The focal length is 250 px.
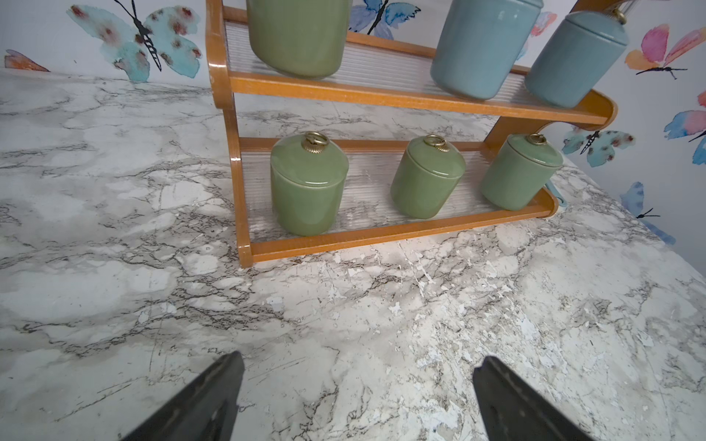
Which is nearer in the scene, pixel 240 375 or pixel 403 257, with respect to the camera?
pixel 240 375

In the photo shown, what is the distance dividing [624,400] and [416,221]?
0.29m

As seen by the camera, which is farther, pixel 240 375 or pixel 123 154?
pixel 123 154

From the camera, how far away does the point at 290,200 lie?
0.748 ft

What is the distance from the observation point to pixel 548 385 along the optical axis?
0.841ft

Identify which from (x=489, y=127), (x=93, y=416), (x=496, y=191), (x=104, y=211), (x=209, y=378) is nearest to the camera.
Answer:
(x=209, y=378)

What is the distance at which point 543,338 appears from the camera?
28.9cm

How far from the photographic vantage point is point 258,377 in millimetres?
200

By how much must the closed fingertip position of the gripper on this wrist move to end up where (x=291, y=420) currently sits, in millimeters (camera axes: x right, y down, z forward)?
(-50, 89, 93)

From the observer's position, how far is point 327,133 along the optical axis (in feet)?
1.43

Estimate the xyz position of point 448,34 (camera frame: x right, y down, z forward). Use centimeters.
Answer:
(8.5, -16.5, 22.9)

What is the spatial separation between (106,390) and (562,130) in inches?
38.62

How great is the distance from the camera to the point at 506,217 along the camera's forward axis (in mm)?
373

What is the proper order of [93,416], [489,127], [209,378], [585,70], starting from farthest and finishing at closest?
[489,127]
[585,70]
[93,416]
[209,378]

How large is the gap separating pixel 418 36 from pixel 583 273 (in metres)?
0.49

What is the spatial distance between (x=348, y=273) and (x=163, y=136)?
30.4cm

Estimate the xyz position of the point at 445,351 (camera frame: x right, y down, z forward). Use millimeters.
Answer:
(90, 121, 251)

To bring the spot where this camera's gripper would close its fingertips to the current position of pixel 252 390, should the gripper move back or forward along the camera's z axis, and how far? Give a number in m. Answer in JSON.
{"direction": "forward", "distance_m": 0.098}

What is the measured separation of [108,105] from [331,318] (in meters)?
0.41

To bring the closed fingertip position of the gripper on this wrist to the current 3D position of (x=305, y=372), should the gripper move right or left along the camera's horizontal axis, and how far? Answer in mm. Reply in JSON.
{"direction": "left", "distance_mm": 44}

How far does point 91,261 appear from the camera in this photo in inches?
8.66

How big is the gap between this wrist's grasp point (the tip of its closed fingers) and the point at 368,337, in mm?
155

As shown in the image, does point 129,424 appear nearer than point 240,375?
No

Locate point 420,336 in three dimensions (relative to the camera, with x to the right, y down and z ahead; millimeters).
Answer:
(65, 107, 254)

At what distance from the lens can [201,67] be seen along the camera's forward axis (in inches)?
16.07

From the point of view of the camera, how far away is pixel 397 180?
0.32 meters

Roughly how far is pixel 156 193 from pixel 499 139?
0.55 m
